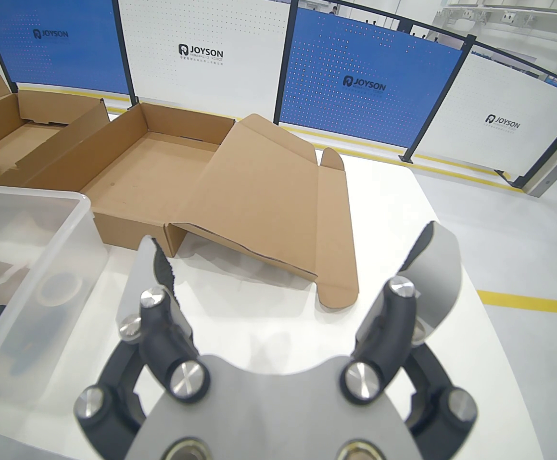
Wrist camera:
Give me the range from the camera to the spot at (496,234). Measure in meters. It's roughly 1.725 meters from the lens.
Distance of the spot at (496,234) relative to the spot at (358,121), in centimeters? Just about 152.9 centimeters.
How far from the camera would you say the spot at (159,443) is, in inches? I'd say 1.9 inches.
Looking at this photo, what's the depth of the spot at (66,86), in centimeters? I'd estimate 223.1 centimeters.
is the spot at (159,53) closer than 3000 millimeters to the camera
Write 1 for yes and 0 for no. 1
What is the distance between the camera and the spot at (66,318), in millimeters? Around 227 millimeters.
